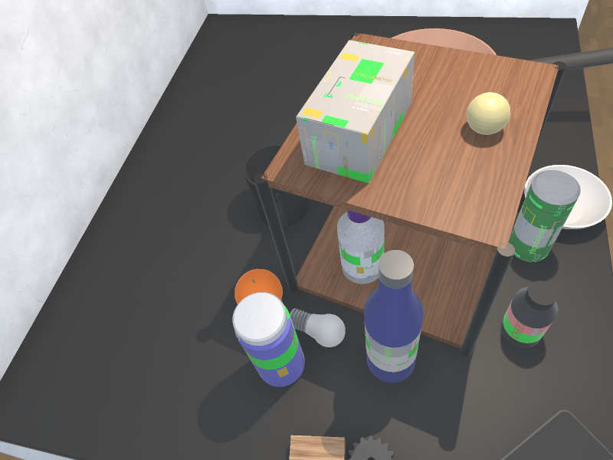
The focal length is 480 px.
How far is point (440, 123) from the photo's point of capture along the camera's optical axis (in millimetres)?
506

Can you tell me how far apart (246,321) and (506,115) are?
0.33 m

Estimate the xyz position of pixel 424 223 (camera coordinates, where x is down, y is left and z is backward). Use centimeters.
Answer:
(-0.6, -10.7, -43.7)

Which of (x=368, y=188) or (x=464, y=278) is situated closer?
(x=368, y=188)

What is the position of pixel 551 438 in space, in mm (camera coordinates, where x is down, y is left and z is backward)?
(226, -266, -528)

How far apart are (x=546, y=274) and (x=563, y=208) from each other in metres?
0.12

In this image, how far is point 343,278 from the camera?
0.67 metres

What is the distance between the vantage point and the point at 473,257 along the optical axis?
663mm

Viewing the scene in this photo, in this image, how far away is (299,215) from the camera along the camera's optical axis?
0.74m

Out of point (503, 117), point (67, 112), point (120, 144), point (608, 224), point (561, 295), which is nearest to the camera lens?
point (503, 117)

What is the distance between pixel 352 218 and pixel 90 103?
18.99 inches

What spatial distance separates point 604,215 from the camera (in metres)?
0.65

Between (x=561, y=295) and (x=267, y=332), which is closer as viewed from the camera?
(x=267, y=332)

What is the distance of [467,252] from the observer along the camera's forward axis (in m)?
0.67

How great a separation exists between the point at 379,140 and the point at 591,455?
1.318 feet

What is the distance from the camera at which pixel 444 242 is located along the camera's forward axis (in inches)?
26.84

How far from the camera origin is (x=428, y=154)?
483 mm
